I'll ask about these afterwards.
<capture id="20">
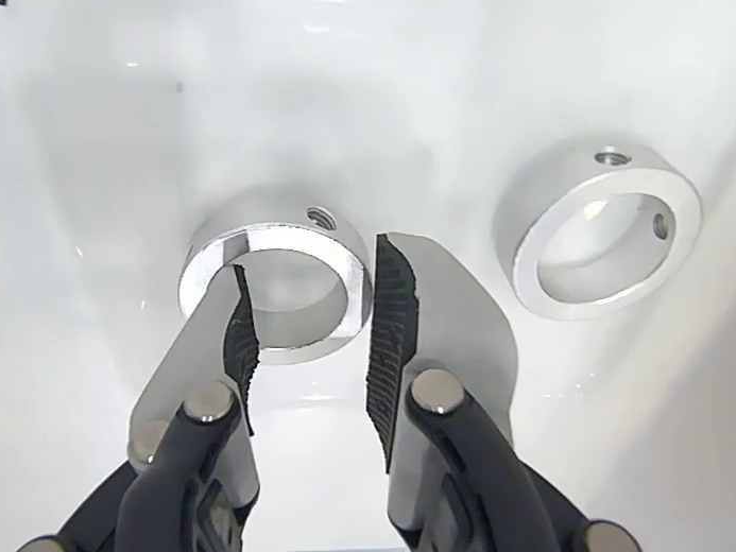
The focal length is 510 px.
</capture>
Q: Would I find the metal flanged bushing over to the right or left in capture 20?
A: Right.
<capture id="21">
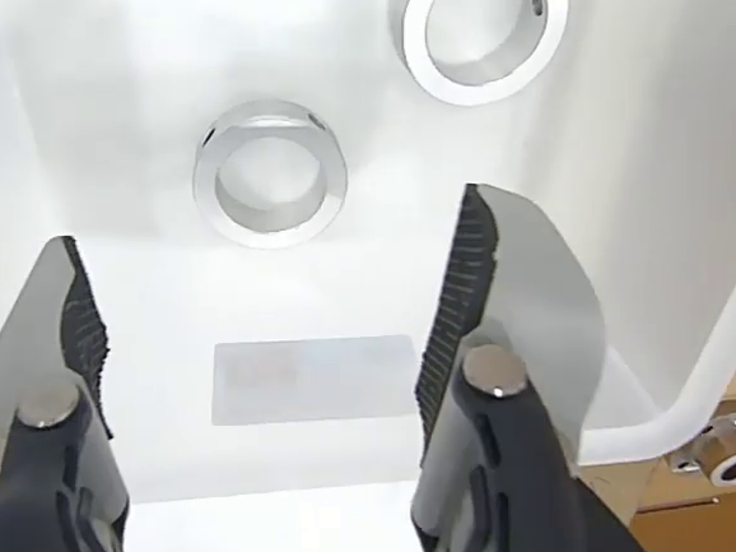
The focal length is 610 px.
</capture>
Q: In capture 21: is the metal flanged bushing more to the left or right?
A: Left.
